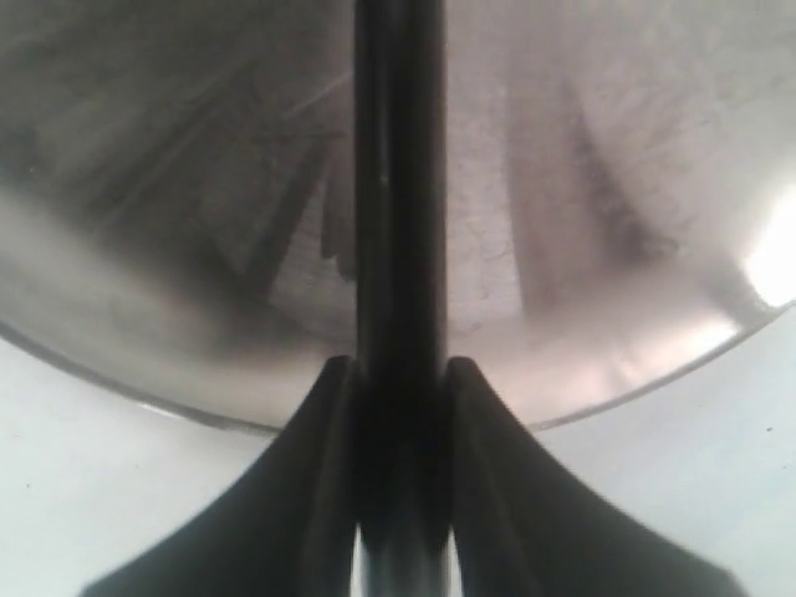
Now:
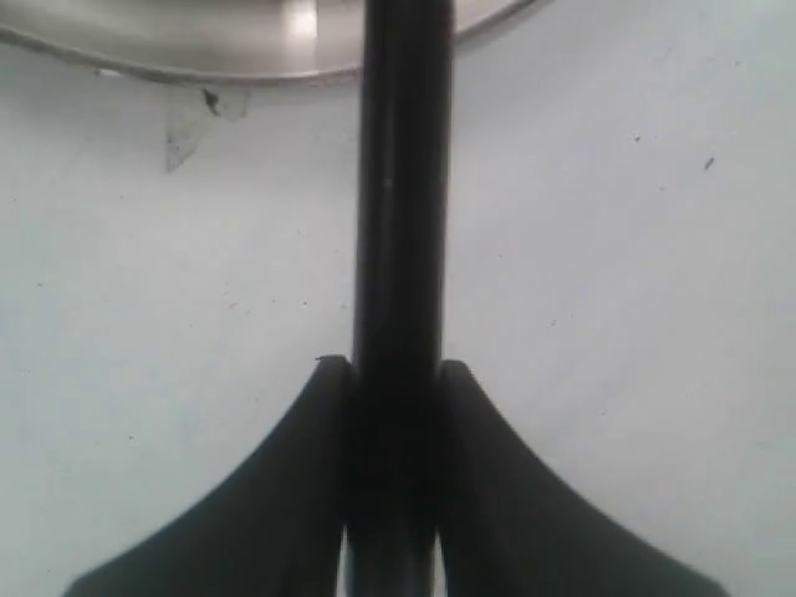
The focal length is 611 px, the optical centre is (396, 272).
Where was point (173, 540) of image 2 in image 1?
on the gripper
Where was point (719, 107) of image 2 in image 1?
out of view
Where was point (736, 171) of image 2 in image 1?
out of view
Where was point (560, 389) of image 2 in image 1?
out of view
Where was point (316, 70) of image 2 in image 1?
hidden
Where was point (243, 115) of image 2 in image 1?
hidden
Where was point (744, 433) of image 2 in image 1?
out of view
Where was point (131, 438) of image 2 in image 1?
out of view
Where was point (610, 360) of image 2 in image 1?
out of view
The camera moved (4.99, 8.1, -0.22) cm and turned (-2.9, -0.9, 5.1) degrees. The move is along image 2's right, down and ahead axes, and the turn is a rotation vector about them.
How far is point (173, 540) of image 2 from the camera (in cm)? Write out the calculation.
Match in image 1: it moves with the camera, so can't triangulate
Estimated depth ≈ 6.4 cm
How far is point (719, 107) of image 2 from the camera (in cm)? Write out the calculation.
Match in image 1: out of view, so can't triangulate
Estimated depth ≈ 21.5 cm
